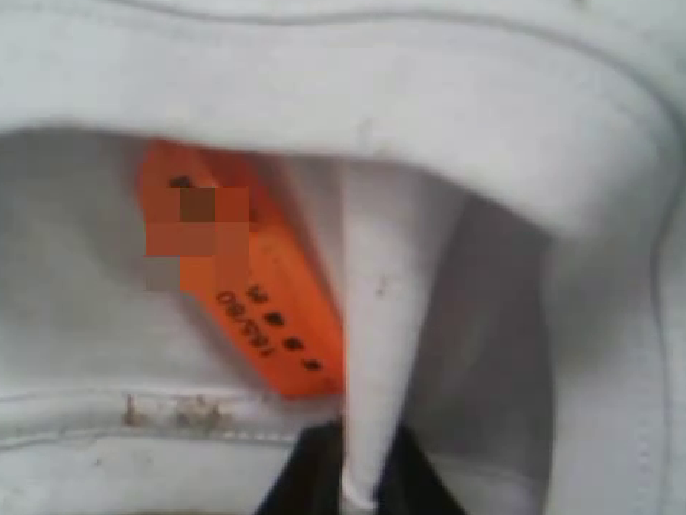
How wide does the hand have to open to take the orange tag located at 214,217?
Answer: Roughly 1.8 centimetres.
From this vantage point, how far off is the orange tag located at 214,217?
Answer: It's about 10.3 centimetres away.
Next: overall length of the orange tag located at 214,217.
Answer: Approximately 4.7 centimetres.
